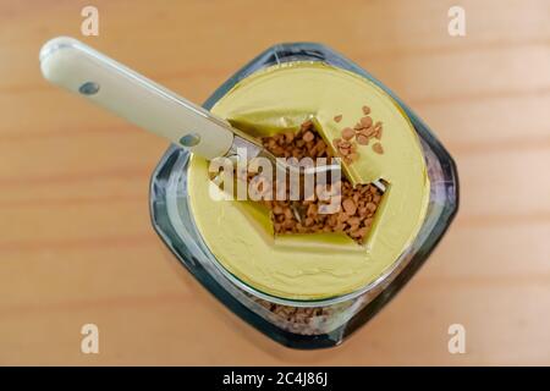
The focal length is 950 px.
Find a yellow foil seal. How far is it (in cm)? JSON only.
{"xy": [313, 251], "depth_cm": 29.1}
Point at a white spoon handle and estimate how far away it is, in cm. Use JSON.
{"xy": [133, 98], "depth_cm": 22.8}
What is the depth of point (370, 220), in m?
0.29
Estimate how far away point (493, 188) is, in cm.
34.0
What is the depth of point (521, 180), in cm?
34.0
